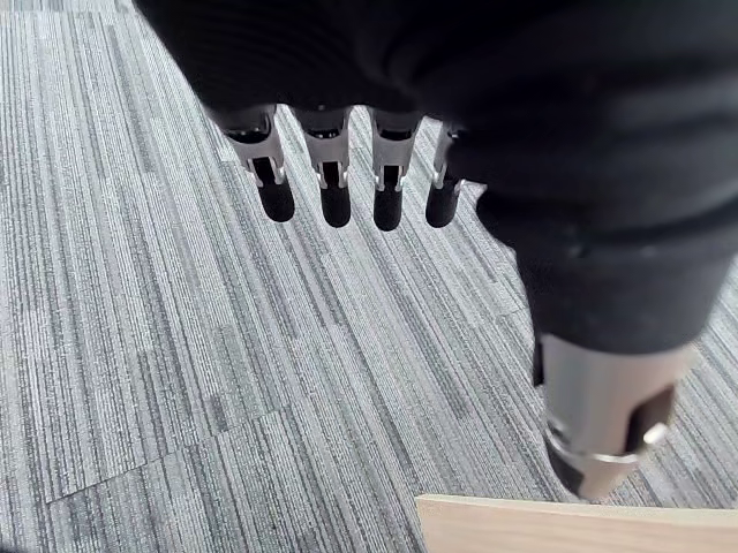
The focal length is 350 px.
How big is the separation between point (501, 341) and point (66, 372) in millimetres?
662

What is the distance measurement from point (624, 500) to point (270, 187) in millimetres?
763

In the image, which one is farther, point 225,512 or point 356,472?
point 356,472

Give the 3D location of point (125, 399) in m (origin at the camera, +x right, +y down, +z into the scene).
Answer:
(-0.321, 0.143, 0.442)

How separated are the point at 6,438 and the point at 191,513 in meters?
0.22

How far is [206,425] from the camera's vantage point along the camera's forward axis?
0.46 meters

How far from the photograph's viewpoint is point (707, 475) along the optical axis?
2.223 ft

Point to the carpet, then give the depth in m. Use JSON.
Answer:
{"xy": [173, 346], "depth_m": 0.488}

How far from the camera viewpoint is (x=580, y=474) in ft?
0.22

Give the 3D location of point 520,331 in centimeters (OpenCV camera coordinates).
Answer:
(27.8, 8.9, 69.1)

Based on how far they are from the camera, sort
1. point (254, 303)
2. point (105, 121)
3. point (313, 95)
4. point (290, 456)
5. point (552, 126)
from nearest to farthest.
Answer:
point (552, 126), point (313, 95), point (290, 456), point (254, 303), point (105, 121)

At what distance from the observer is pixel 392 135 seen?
0.417 feet

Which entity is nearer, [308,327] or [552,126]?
[552,126]

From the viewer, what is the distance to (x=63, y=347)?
1.469 feet

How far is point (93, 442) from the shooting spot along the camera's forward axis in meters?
0.41

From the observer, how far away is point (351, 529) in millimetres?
449

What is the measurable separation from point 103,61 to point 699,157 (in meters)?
0.97

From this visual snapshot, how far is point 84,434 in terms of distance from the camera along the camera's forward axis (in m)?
0.41
